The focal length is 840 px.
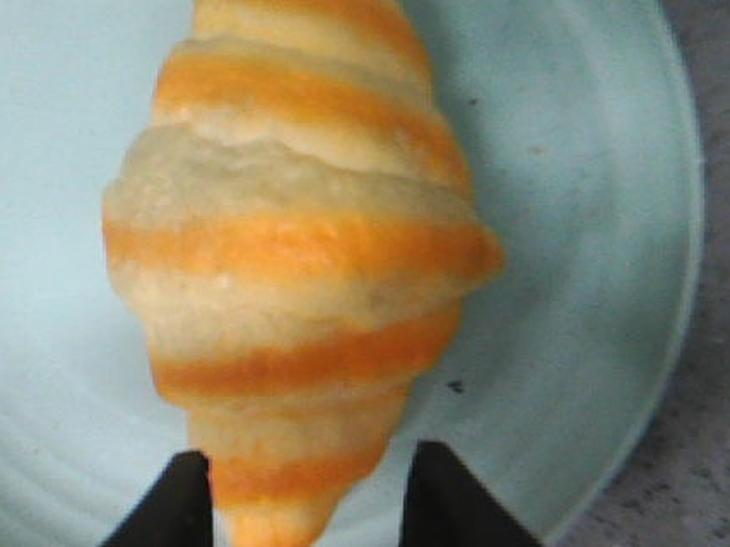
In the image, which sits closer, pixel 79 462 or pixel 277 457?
pixel 277 457

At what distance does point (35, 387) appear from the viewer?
0.646 ft

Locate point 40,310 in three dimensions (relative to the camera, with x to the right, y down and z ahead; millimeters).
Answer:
(-79, 9, 201)

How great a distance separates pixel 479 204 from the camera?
20.9 centimetres

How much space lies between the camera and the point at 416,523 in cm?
10.4

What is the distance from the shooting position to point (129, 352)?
0.661ft

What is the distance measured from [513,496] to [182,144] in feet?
0.35

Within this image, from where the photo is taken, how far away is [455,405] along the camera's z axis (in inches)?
7.97

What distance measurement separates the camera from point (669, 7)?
217 millimetres

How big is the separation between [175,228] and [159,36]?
7.1 centimetres

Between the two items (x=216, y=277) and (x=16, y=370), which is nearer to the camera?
(x=216, y=277)

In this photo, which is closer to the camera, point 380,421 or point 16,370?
point 380,421

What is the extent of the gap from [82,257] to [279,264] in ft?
0.23

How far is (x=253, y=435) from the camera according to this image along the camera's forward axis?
0.16 metres

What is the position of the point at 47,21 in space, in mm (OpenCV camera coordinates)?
(-79, -63, 206)

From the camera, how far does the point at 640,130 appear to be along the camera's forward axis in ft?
0.67

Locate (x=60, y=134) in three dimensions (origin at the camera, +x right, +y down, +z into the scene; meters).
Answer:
(-0.075, -0.034, 0.204)

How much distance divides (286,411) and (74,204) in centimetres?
8.2

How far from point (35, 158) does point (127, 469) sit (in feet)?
0.26

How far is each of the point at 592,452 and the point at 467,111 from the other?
3.37 inches

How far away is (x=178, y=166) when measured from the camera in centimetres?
16.6
